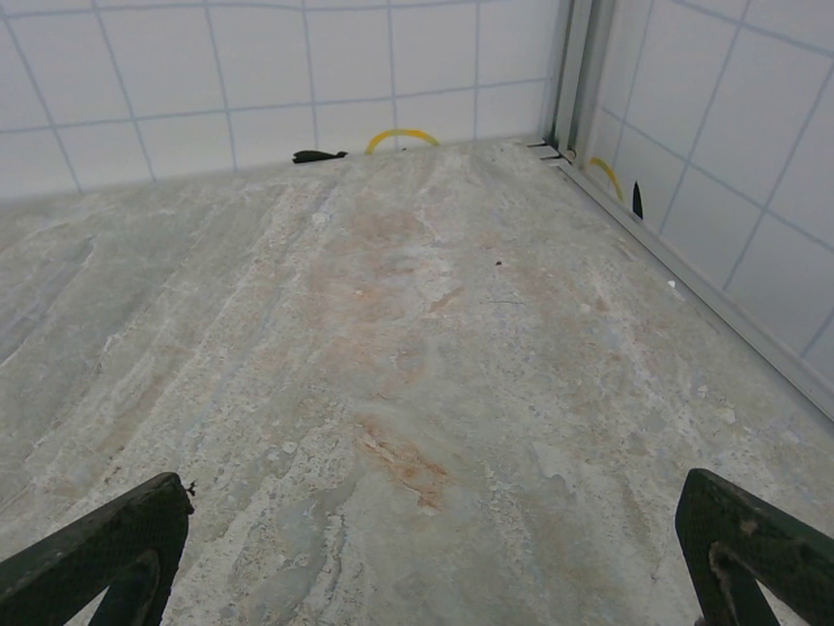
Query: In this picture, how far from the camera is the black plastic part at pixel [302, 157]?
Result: Approx. 18.6 in
